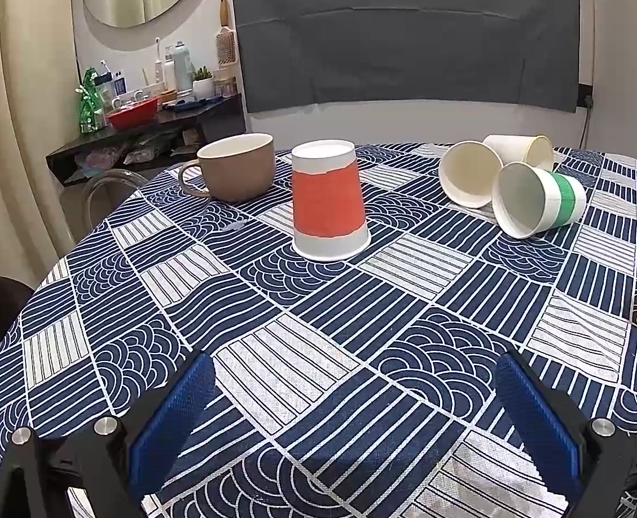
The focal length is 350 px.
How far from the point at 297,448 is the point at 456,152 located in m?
0.325

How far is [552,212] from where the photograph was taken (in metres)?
0.262

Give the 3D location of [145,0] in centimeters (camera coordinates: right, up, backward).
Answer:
(-63.0, 87.9, -84.5)

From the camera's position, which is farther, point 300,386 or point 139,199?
point 139,199

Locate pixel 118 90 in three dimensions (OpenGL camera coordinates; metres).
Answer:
(-0.717, 0.578, -0.968)

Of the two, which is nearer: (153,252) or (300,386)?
(300,386)

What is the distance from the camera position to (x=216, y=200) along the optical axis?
17.11 inches

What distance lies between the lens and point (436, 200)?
38.3cm

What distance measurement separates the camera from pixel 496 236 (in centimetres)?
30.7

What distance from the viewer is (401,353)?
0.209 m

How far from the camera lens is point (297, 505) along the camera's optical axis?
134mm

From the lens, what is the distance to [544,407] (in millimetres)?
70

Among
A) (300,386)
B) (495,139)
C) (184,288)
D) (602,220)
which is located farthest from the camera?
(495,139)

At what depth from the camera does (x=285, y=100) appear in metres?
1.040

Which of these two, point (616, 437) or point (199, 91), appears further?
point (199, 91)

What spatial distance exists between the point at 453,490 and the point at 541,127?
123.5 cm

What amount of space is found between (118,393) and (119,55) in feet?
4.122

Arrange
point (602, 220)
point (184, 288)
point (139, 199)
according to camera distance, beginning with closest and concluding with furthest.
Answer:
point (184, 288) < point (602, 220) < point (139, 199)

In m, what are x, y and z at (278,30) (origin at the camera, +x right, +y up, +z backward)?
(-0.142, 0.710, -0.915)

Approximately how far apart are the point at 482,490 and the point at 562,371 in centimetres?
9.7

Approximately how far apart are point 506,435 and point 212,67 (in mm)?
1200

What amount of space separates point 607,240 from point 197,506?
42.4 centimetres

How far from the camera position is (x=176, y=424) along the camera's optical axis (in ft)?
0.271
